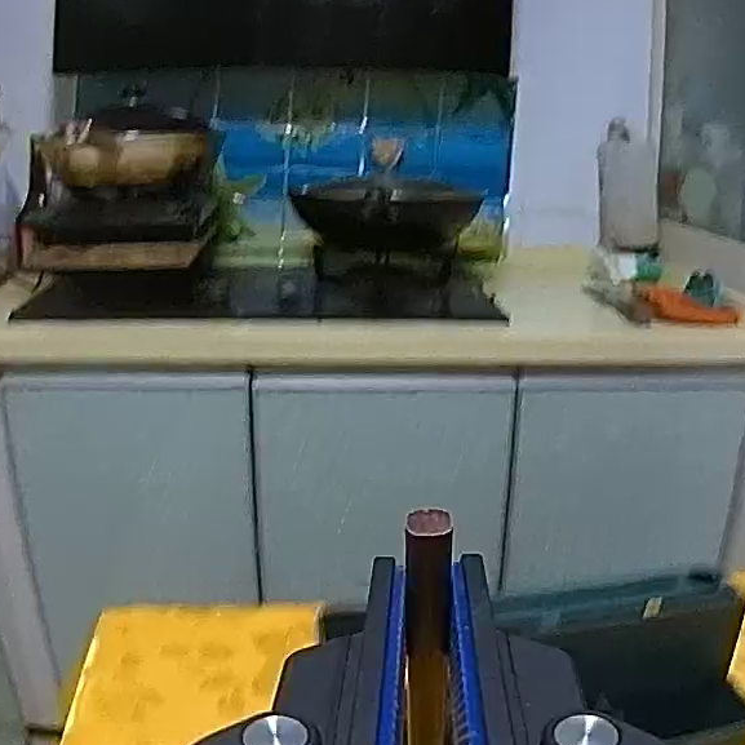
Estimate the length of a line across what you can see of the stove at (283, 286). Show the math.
Real span ≈ 75.4 cm
Opposite edges: (45, 286), (482, 287)
Apparent span = sqrt((482 - 45)^2 + (287 - 286)^2) = 437 px
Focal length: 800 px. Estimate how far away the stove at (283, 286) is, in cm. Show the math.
Distance = focal length * real span / apparent span = 800 * 75.4 / 437 = 138.0 cm
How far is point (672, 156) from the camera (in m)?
1.492
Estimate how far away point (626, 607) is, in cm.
36.0
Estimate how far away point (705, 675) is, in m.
0.380
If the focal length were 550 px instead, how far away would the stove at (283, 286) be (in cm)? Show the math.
Distance = focal length * real span / apparent span = 550 * 75.4 / 437 = 94.9 cm
